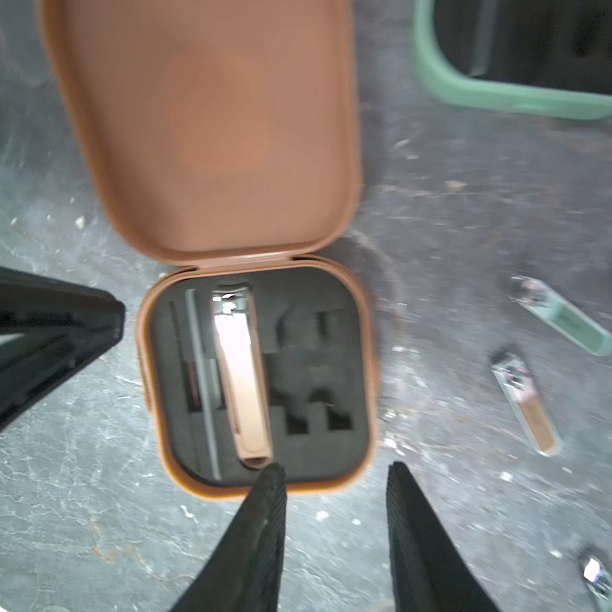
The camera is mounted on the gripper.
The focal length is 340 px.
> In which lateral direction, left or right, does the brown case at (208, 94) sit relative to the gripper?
Left, no doubt.
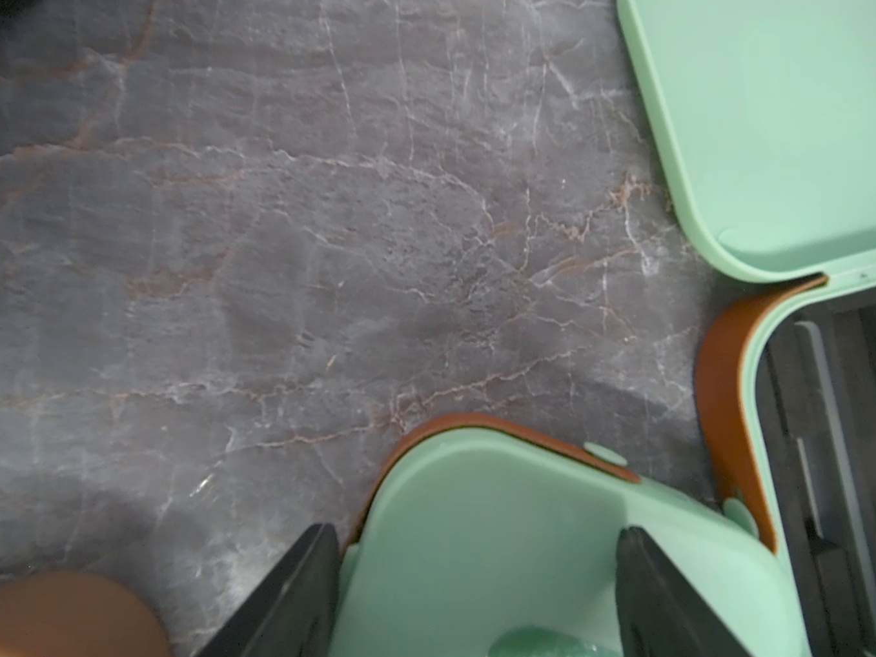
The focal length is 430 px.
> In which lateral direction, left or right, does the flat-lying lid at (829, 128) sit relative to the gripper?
Right, no doubt.
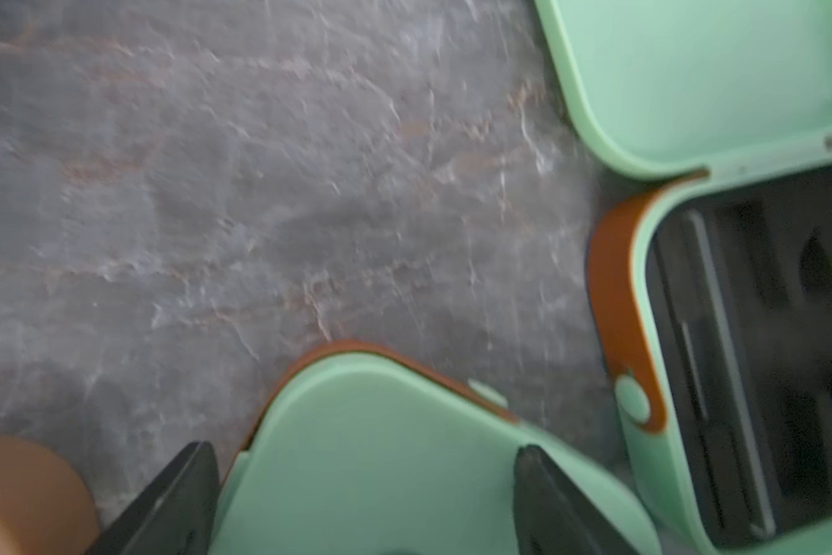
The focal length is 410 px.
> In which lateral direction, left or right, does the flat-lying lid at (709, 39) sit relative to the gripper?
Right, no doubt.
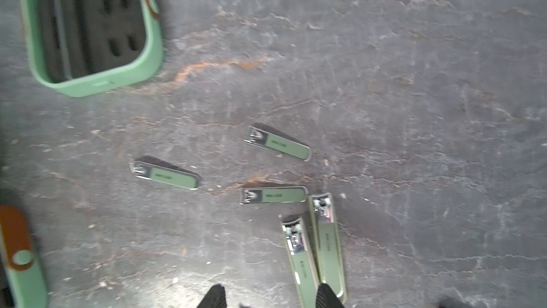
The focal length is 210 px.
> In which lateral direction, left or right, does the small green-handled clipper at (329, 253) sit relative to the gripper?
Right, no doubt.
